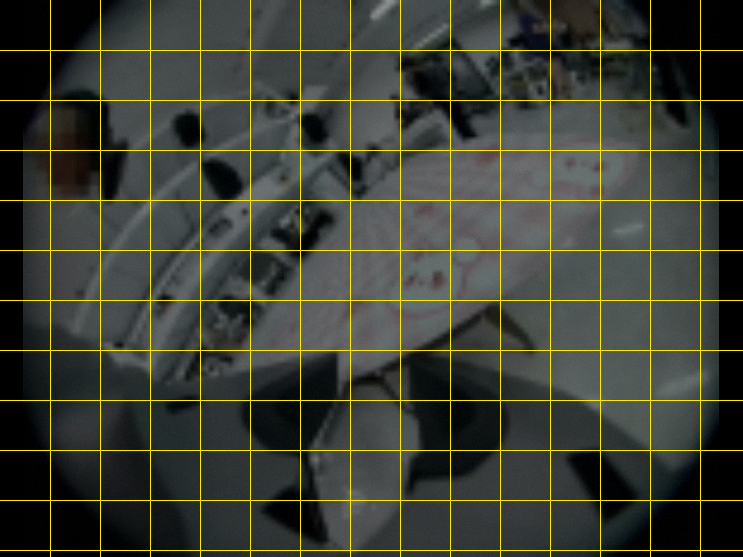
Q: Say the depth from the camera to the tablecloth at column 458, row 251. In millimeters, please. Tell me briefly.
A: About 115 mm from the camera.
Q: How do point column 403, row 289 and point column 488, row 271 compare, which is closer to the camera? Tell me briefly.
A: Should be point column 488, row 271.
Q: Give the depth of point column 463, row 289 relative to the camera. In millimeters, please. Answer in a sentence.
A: Its depth is about 92 mm.
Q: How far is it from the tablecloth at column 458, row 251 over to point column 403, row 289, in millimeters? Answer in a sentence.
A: It comes to 54 mm.
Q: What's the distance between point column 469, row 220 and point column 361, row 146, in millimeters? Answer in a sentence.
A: It comes to 5040 mm.
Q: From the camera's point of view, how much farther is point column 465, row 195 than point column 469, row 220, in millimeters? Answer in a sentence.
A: Depth difference is 30 mm.
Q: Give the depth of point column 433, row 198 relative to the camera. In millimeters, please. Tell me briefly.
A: Roughly 213 mm from the viewpoint.
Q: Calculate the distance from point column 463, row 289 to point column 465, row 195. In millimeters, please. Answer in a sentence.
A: They're about 127 mm apart.
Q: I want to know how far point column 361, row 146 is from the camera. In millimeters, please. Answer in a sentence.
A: I'd say 3772 mm.
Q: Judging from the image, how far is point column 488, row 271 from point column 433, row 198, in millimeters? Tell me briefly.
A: Roughly 168 mm in a straight line.
